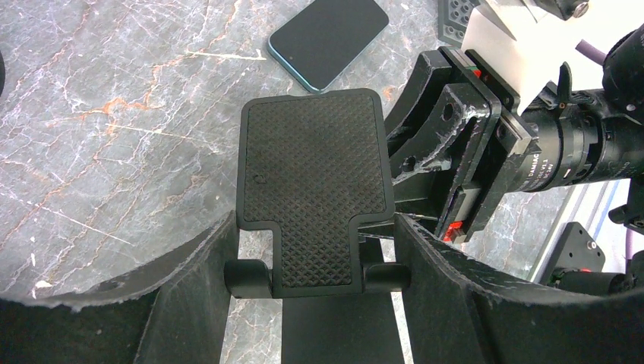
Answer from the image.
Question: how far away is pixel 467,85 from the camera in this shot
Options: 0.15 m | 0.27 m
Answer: 0.15 m

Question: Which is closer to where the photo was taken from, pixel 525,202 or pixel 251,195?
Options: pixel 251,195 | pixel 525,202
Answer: pixel 251,195

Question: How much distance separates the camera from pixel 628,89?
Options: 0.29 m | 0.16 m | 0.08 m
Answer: 0.16 m

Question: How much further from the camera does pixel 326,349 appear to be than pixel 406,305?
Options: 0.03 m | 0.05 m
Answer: 0.05 m

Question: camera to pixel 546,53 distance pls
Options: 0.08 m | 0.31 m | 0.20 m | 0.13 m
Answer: 0.13 m

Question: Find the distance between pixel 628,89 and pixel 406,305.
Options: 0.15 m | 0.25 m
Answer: 0.15 m

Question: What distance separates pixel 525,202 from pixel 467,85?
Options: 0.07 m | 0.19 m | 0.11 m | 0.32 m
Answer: 0.32 m

